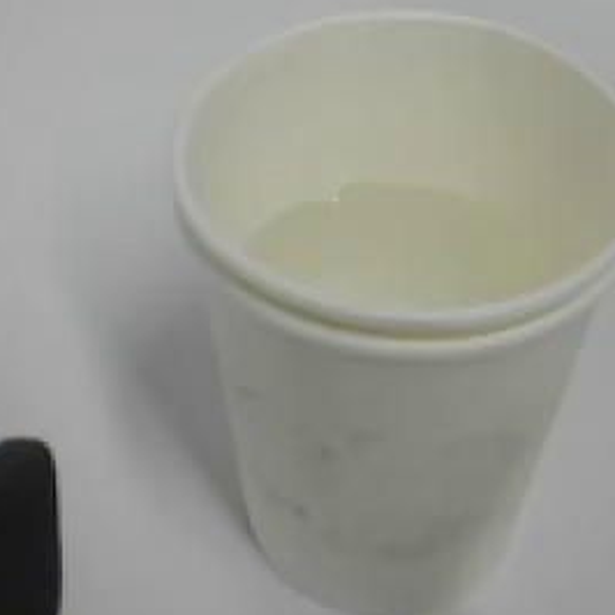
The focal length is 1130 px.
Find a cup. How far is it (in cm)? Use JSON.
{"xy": [391, 371], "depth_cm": 14.8}
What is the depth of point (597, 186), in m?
0.179
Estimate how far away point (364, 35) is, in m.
0.193
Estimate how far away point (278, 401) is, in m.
0.163
